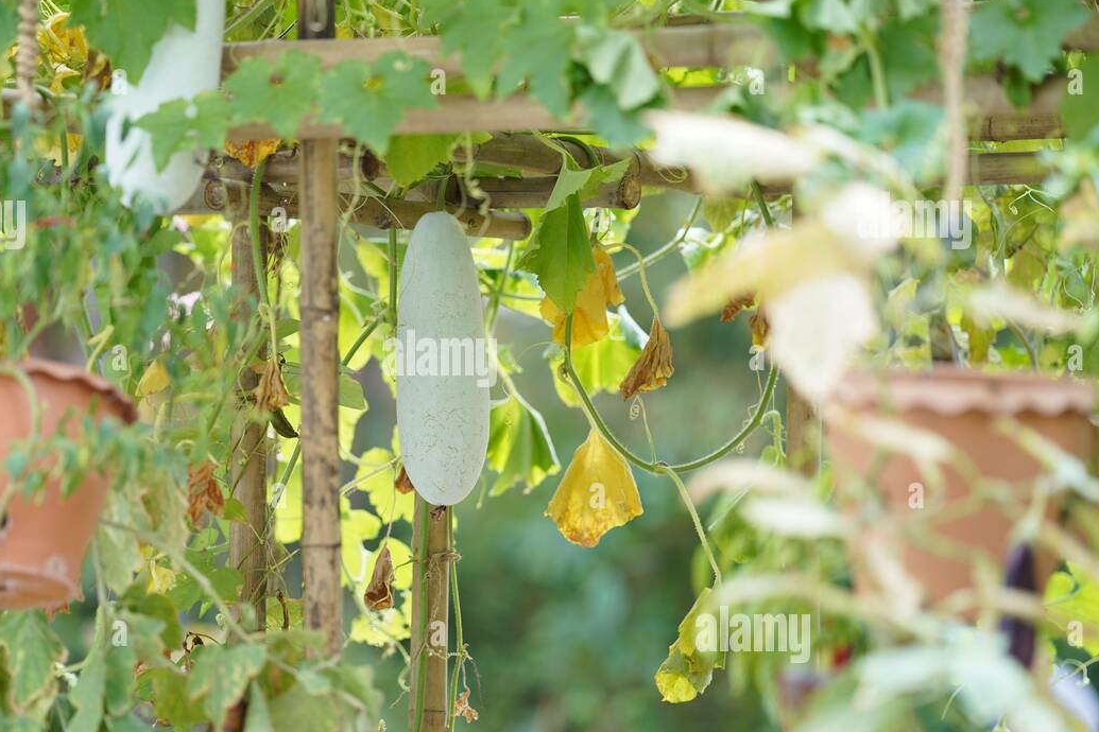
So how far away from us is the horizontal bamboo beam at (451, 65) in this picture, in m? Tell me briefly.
3.02 m, roughly.

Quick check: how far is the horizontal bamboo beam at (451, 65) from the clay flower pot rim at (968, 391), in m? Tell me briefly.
My estimate is 0.79 m.

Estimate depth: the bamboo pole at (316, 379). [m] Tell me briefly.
Roughly 3.06 m.

